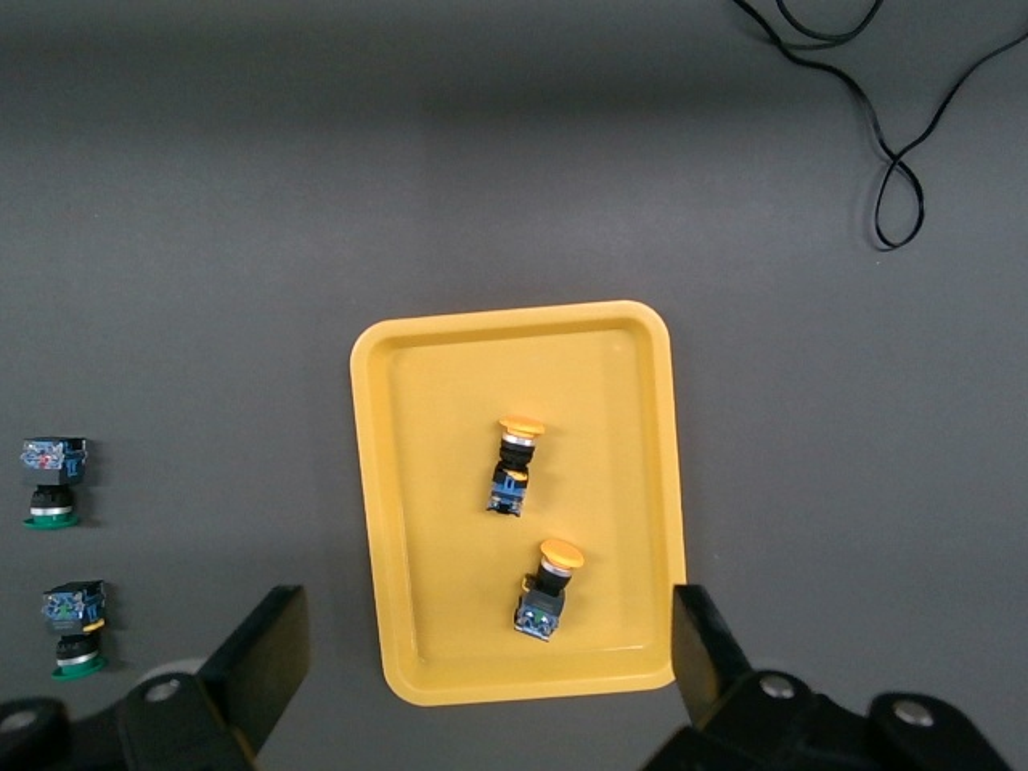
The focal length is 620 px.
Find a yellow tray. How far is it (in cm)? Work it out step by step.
Location: (434, 484)
Edges: (506, 311), (536, 697)
Span in pixels = √((536 - 506)² + (697 - 311)²) = 387 px
True span ≈ 33.4 cm
Depth = focal length · true span / span in pixels = 620 · 33.4 / 387 = 53.5 cm
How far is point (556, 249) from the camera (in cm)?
53.9
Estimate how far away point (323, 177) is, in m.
0.540
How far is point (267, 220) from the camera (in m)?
0.544
